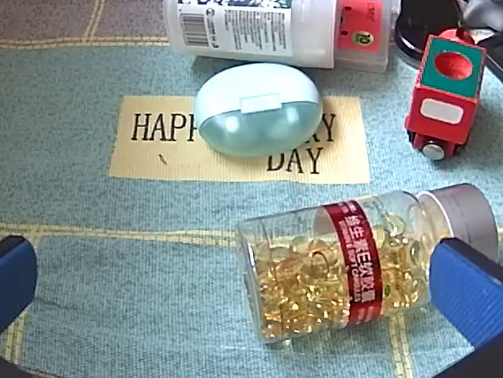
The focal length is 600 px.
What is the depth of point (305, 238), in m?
0.199
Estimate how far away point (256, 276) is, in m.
0.195
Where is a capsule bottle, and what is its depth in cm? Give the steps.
Pixel: (362, 264)
Edges: (357, 198), (382, 315)
Span in pixels = sqrt((382 - 357)^2 + (315 - 198)^2) = 120 px
Actual span: about 4.2 cm
Distance = focal length * actual span / span in pixels = 600 * 4.2 / 120 = 21.0 cm
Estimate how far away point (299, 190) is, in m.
0.265
